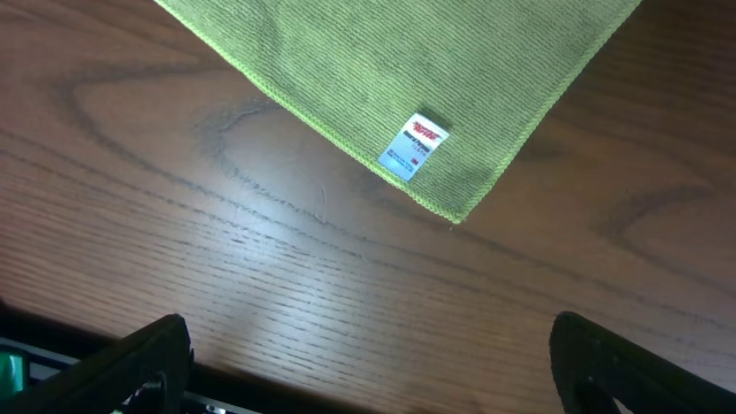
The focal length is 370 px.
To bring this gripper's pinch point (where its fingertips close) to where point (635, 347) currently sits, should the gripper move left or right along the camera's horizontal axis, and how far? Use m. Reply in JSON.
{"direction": "right", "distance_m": 0.053}

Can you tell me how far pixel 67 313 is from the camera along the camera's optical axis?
0.264 meters

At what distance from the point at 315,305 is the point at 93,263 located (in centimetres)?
15.5

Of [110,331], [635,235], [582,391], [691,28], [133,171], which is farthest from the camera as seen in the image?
[110,331]

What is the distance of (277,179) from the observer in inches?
8.78

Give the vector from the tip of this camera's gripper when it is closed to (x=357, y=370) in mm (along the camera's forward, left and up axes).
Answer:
(155, 5, -76)

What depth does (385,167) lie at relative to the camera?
0.209m

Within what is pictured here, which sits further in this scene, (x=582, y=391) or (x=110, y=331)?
(x=110, y=331)

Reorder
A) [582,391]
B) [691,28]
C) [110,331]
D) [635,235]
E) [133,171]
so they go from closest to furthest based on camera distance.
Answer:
[582,391], [691,28], [635,235], [133,171], [110,331]

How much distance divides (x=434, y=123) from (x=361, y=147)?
0.042 meters

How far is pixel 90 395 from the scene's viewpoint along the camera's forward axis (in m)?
0.062

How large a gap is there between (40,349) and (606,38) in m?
0.393

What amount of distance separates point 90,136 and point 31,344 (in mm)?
152

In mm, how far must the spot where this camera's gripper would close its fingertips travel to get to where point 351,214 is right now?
132

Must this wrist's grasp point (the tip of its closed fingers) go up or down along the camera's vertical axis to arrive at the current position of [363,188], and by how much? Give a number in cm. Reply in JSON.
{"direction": "up", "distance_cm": 4.5}

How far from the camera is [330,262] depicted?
23.3 centimetres

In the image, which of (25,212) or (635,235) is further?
(25,212)

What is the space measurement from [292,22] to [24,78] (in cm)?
17.0

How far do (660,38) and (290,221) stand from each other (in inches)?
8.62

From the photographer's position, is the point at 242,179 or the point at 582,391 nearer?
the point at 582,391

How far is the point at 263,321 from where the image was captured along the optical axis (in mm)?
248

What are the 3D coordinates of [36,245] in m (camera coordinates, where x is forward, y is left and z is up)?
(0.252, 0.224, -0.027)

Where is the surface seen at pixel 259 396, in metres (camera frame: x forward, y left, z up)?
(0.263, 0.075, -0.135)

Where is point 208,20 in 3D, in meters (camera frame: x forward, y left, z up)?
(0.201, 0.084, 0.100)

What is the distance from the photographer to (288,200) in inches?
8.89

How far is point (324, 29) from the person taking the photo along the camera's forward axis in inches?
7.78

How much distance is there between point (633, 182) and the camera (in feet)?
0.664
